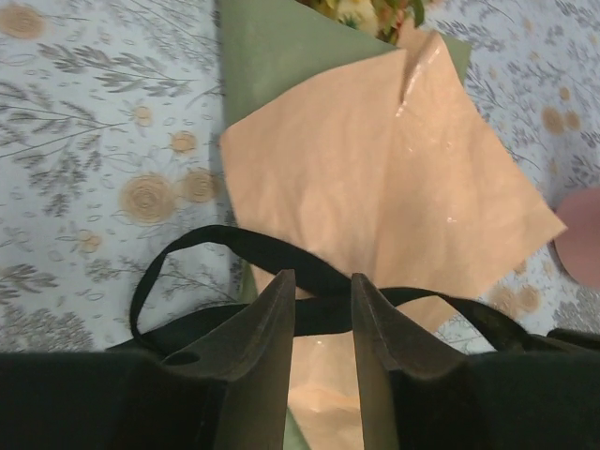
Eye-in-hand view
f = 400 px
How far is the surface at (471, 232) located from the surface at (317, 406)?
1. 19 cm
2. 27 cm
1
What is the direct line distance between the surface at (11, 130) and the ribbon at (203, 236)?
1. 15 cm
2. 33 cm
1
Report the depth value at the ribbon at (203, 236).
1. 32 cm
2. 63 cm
1
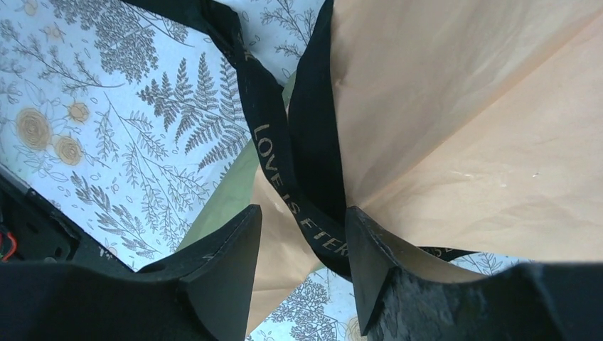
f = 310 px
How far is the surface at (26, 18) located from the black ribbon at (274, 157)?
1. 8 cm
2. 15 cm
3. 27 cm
3
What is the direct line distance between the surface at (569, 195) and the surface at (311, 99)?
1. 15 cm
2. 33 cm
1
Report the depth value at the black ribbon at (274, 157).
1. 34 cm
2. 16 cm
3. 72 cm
2
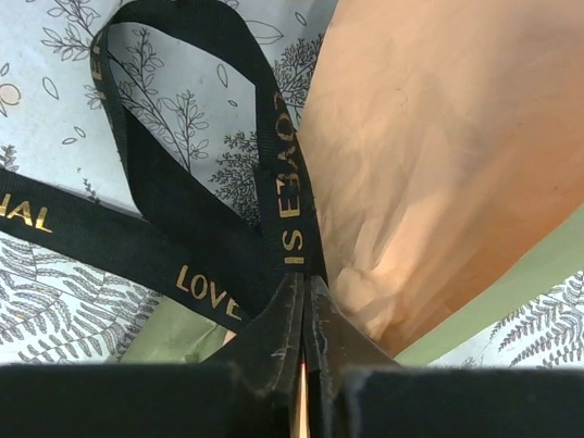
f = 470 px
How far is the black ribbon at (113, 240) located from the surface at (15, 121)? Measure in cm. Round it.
6 cm
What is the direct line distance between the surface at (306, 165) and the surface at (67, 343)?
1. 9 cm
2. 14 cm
2
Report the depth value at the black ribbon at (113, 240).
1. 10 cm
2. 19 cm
2
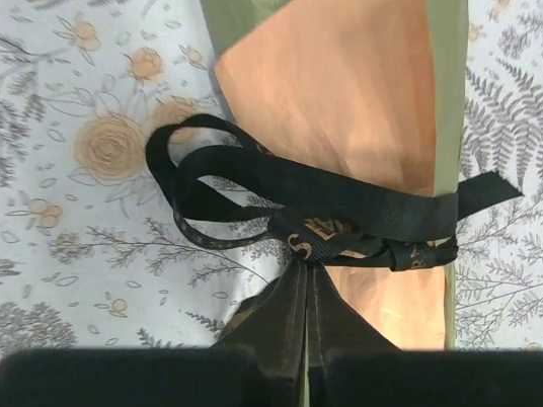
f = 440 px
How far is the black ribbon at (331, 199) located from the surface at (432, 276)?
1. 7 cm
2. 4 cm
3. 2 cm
1
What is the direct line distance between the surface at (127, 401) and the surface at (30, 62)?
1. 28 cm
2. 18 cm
1
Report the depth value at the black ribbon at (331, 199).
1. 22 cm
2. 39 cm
1
